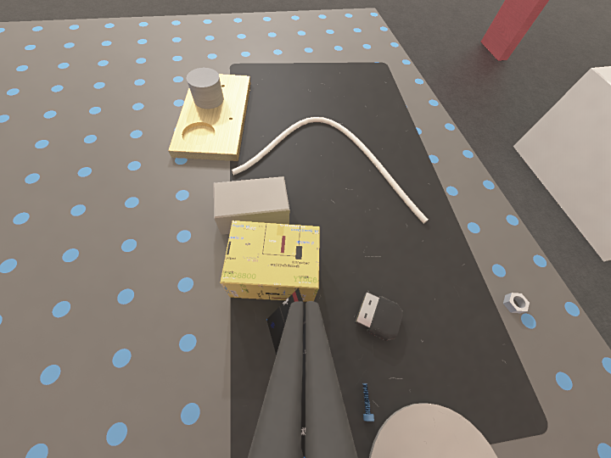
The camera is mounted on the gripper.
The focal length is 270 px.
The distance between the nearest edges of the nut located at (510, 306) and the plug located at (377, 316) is 10.0 cm.
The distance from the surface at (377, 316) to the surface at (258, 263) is 10.7 cm.
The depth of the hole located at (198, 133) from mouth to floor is 0.5 cm.
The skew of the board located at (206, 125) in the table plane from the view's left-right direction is 90 degrees.
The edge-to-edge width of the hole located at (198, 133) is 3.7 cm.
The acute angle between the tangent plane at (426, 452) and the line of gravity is 90 degrees.
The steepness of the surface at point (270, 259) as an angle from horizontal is 0 degrees.
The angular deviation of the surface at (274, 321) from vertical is 21 degrees.
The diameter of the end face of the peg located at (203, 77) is 3.7 cm.
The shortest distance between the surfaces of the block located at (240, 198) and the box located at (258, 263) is 1.0 cm.
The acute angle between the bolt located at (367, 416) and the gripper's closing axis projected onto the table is 89 degrees.
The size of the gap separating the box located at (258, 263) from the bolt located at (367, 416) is 7.2 cm.
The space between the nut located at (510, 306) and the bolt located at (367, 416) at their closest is 14.9 cm.
